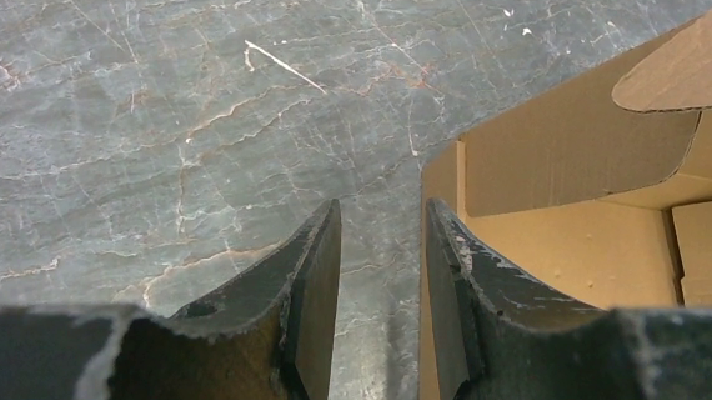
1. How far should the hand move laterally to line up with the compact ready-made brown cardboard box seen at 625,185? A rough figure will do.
Roughly 10 cm right.
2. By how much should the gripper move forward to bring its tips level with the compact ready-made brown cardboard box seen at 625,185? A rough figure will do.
The compact ready-made brown cardboard box seen at 625,185 is 3 cm ahead.
